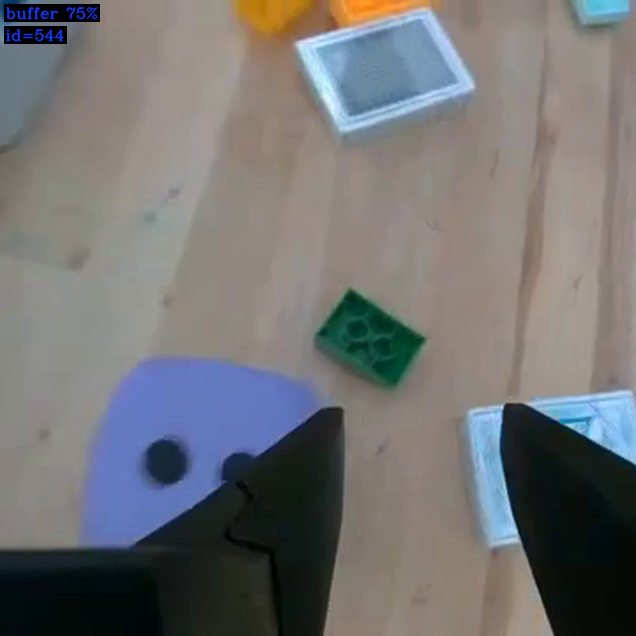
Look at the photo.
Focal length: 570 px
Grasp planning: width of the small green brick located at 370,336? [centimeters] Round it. 5
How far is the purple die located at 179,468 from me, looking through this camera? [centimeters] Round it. 20
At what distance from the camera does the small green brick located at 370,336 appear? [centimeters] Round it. 29
